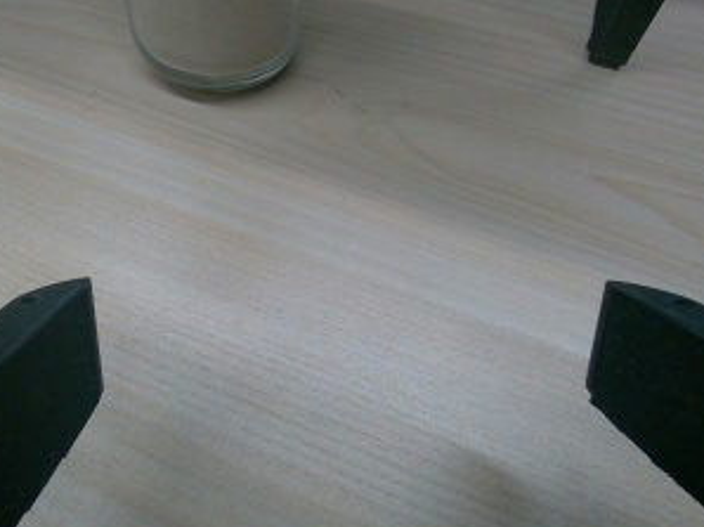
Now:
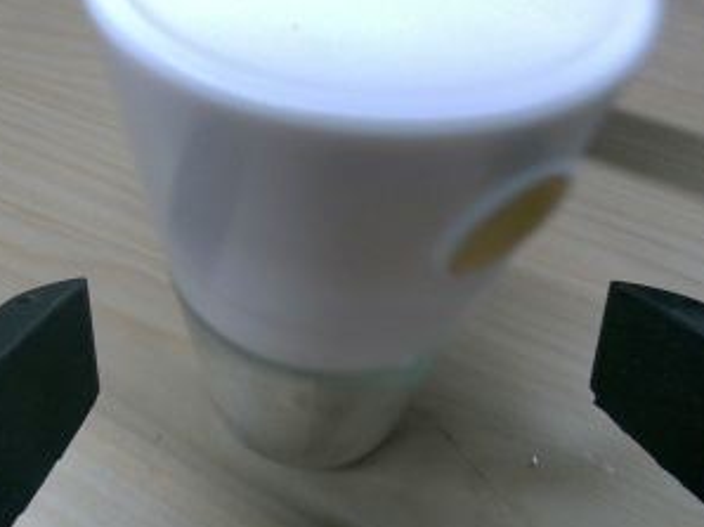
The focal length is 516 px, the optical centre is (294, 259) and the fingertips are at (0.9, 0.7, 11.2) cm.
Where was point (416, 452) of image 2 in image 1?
[309, 99]
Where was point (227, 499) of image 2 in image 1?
[156, 123]
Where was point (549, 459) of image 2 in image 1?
[418, 102]
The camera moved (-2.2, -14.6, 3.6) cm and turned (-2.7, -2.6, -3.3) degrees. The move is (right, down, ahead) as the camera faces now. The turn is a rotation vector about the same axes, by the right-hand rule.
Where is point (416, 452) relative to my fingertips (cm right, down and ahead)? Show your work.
Same point in image 1: (309, 99)
Lens distortion: small
Corrected for the turn = (309, 99) rotated by (2.7, 2.6, 3.3) degrees = (343, 73)
Disparity in y = 73 - 452 = -379 px
Pixels from centre = 73 - 259 = -186 px
Depth = (focal length · move down - pixels from centre · move ahead) / disparity = (516 · (-14.6) - (-186) · 3.6) / (-379) = (-7533.6 - (-669.6)) / (-379) = -6864 / (-379) = 18.1 cm
Right of the camera = (x - centre x) · depth / focal length = (416 - 294) · 18.1 / 516 = 4.3 cm
Down from the camera = (y - centre y) · depth / focal length = (452 - 259) · 18.1 / 516 = 6.8 cm
Offset = (right, down, depth) - fingertips = (4.3, 6.8, 18.1) - (0.9, 0.7, 11.2) = (3.4, 6.1, 6.9) cm
Between the fingers? no
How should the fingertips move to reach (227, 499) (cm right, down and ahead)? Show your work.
Same point in image 1: (156, 123)
Lens distortion: small
Corrected for the turn = (156, 123) rotated by (2.7, 2.6, 3.3) degrees = (188, 91)
Disparity in y = 91 - 499 = -408 px
Pixels from centre = 91 - 259 = -168 px
Depth = (focal length · move down - pixels from centre · move ahead) / disparity = (516 · (-14.6) - (-168) · 3.6) / (-408) = (-7533.6 - (-604.8)) / (-408) = -6928.8 / (-408) = 17.0 cm
Right of the camera = (x - centre x) · depth / focal length = (227 - 294) · 17.0 / 516 = -2.2 cm
Down from the camera = (y - centre y) · depth / focal length = (499 - 259) · 17.0 / 516 = 7.9 cm
Offset = (right, down, depth) - fingertips = (-2.2, 7.9, 17.0) - (0.9, 0.7, 11.2) = (-3.1, 7.2, 5.8) cm
Between the fingers? no
